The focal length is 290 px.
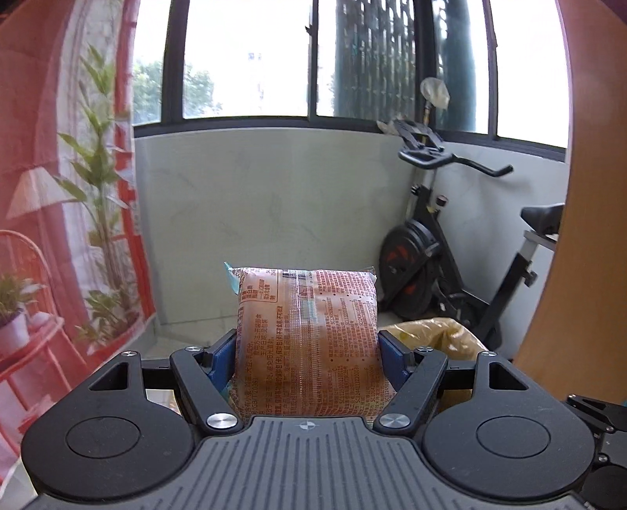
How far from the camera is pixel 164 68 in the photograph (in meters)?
1.005

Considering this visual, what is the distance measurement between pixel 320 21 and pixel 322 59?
0.814 ft

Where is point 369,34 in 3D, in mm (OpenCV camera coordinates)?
(339, -1303, 1245)

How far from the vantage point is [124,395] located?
2.40 inches

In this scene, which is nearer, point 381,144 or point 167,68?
point 167,68

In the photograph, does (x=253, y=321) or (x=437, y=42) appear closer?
(x=253, y=321)

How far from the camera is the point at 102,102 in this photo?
2.165 feet

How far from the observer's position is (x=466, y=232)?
4.051 ft

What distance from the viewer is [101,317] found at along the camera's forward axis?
2.582 ft

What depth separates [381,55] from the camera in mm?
1309

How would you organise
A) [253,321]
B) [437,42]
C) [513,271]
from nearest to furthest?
[253,321]
[513,271]
[437,42]

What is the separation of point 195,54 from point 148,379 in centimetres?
150.2

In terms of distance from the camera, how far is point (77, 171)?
2.070ft

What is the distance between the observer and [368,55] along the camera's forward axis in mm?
1296

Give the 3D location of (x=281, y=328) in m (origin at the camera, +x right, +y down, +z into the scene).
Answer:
(-0.012, 0.028, 0.123)

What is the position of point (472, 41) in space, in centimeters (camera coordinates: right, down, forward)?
(88.2, -120.3, 103.7)

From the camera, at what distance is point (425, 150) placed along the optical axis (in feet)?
3.183

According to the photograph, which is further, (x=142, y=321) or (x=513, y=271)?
(x=142, y=321)

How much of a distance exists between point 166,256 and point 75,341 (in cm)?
59.6

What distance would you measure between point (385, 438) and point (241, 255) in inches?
51.77

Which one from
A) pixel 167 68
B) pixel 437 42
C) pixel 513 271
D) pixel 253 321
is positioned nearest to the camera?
pixel 253 321

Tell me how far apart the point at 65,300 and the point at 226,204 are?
78.1 centimetres

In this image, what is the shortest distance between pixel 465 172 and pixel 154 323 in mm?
1565
